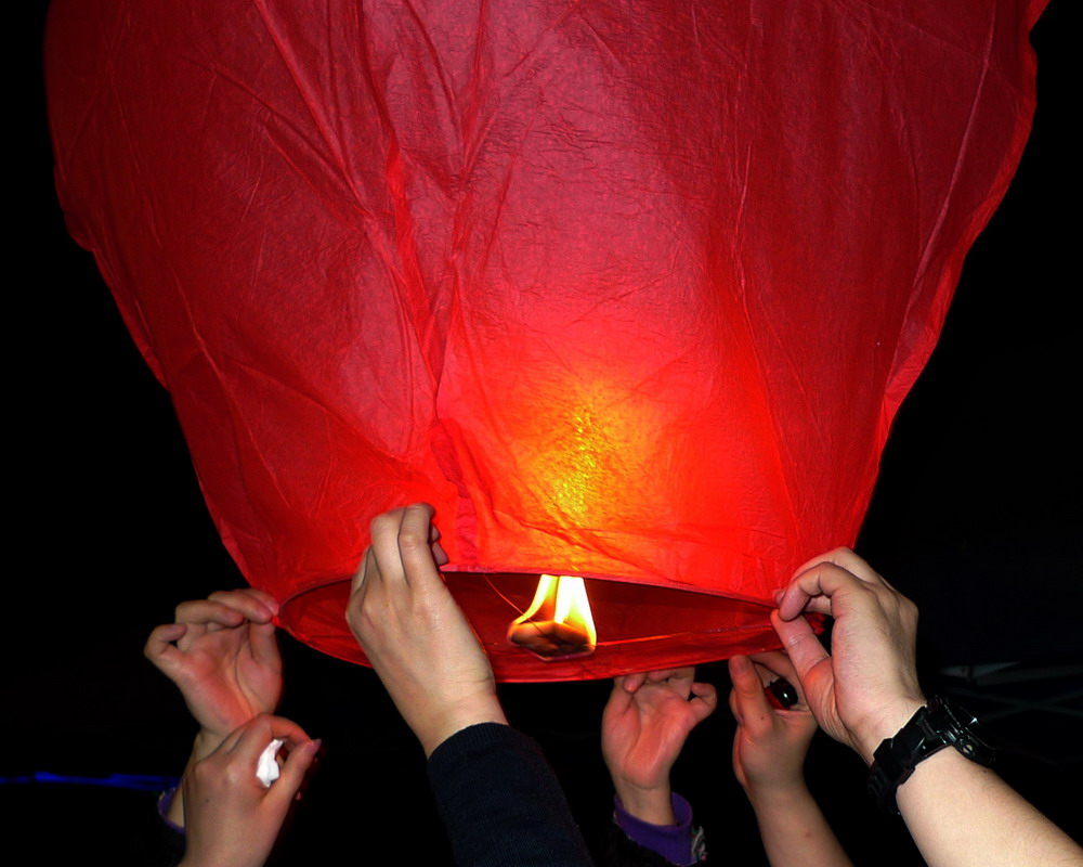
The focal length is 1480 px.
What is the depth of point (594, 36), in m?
0.84
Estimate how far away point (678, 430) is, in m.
0.86
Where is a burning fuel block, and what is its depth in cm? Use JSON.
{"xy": [551, 639], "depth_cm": 98.7}
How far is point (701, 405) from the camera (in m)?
0.86
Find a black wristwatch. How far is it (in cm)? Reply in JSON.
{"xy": [924, 746], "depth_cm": 89.0}
